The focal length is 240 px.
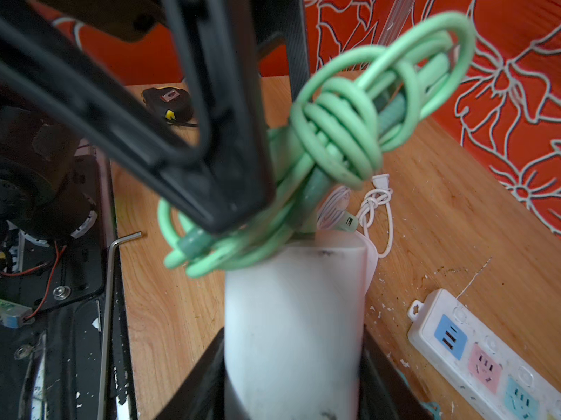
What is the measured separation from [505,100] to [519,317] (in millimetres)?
417

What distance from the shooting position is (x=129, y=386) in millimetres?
238

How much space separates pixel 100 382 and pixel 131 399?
0.106 ft

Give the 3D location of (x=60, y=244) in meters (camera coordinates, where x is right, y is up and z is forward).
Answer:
(-0.249, -0.036, 0.281)

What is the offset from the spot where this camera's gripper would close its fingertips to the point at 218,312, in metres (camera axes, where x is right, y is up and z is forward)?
(-0.075, -0.062, 0.184)

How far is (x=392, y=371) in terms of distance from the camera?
0.069 meters

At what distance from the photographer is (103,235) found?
30.9 centimetres

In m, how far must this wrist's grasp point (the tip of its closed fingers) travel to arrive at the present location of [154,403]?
0.219

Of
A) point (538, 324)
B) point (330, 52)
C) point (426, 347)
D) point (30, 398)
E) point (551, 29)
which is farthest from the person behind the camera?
point (330, 52)

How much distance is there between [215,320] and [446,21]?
29.6 centimetres

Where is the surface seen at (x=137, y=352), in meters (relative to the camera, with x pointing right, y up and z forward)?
(-0.144, -0.134, 0.250)

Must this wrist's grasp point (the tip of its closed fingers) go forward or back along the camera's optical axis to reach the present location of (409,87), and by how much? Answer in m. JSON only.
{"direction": "back", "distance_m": 0.034}

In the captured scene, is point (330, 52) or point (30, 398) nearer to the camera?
point (30, 398)

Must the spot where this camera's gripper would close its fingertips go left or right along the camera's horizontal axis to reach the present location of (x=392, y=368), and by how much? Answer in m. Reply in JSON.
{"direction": "right", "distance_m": 0.030}

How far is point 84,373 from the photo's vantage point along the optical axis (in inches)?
9.32

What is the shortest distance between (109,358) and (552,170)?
0.767m

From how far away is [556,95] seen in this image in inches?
16.15

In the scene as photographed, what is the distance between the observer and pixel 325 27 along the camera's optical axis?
22.98 inches

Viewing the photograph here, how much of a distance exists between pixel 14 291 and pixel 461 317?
0.498 m

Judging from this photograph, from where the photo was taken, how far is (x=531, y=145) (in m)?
0.459

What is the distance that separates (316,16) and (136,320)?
0.666m

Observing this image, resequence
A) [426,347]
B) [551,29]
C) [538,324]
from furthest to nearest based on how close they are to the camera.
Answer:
[551,29]
[538,324]
[426,347]

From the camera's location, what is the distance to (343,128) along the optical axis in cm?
6.1

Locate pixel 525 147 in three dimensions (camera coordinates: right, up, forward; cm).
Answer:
(51.7, 12.4, 46.8)

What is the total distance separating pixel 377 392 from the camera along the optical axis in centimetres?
6.8

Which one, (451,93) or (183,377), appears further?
(183,377)
